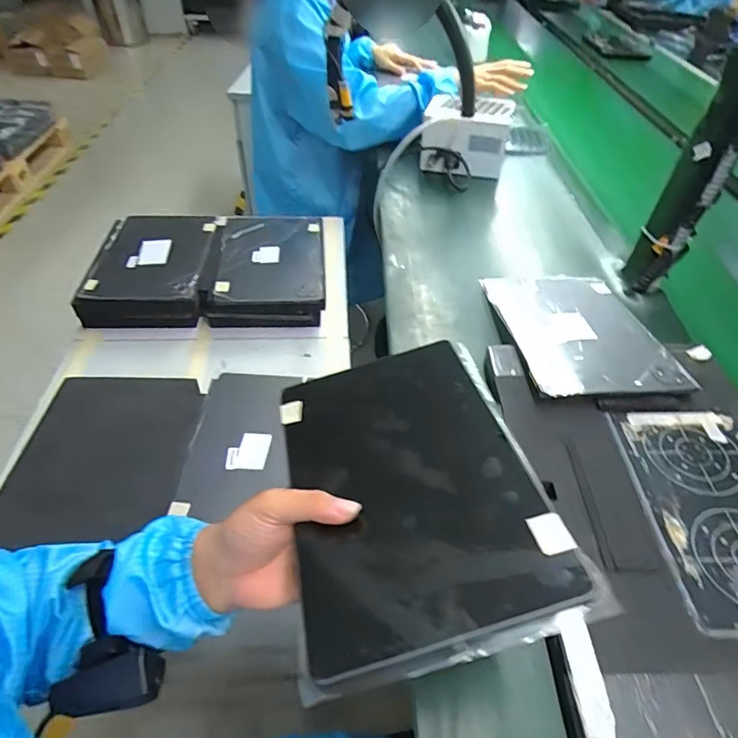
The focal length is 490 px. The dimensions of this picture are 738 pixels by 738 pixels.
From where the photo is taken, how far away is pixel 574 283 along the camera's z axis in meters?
0.70

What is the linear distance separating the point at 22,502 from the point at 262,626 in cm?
35.1

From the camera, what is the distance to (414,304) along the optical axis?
2.175 ft

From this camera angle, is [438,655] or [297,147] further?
[297,147]

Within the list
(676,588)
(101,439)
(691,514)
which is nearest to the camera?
(676,588)

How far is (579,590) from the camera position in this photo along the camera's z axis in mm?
271

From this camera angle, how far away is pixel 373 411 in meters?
0.41

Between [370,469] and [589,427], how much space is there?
26.1 cm

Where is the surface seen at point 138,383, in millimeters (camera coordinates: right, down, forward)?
(-316, 20, 673)

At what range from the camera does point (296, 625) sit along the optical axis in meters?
0.70

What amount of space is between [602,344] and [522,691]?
37.6 centimetres

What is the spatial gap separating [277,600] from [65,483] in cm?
37.9

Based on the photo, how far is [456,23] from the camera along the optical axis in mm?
750

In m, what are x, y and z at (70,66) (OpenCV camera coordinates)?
(-1.350, -1.369, 2.220)

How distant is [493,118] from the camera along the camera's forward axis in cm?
87.0

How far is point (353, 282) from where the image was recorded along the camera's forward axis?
146.5 cm

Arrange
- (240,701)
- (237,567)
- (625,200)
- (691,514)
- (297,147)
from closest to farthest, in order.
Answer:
(237,567) < (691,514) < (240,701) < (297,147) < (625,200)

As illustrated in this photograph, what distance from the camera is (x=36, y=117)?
1.81 m

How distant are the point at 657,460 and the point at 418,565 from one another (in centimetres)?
29.7

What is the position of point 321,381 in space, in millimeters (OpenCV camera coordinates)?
(-44, 11, 457)

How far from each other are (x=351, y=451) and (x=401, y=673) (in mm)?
157

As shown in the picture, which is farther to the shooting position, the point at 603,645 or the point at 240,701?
the point at 240,701

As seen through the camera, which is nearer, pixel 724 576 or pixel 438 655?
pixel 438 655
